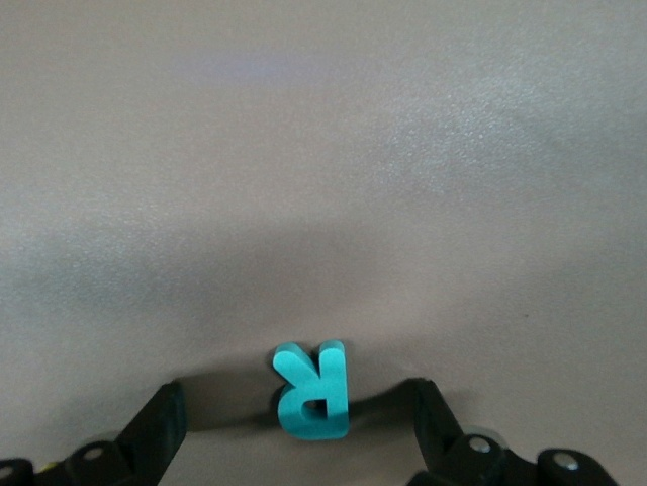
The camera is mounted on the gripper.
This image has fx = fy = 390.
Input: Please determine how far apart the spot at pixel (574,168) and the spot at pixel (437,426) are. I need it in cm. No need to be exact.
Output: 10 cm.
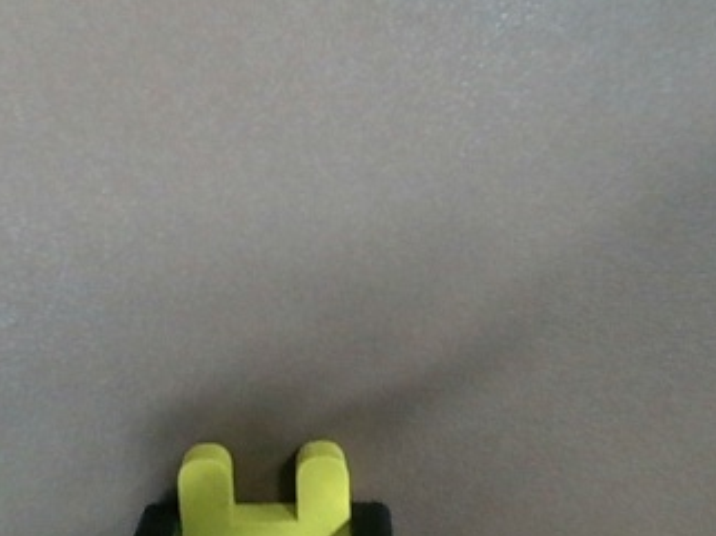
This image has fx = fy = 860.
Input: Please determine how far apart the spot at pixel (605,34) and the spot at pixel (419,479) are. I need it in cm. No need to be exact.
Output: 9 cm.
